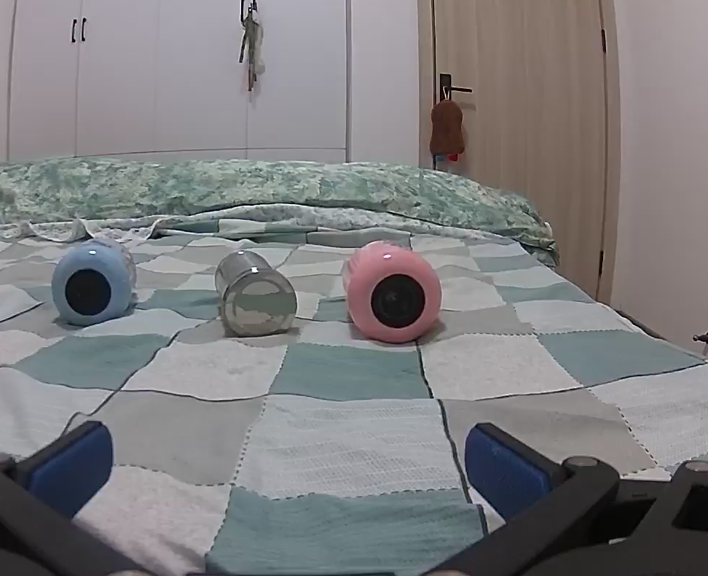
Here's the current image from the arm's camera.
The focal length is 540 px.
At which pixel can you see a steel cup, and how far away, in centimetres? 255,305, 43.2 centimeters
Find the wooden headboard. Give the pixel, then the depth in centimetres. wooden headboard not visible
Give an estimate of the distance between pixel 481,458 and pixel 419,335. 31.5 centimeters
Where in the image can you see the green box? no green box in view
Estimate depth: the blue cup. 44.7 centimeters
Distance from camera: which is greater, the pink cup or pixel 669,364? the pink cup
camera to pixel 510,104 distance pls 209.8 centimeters
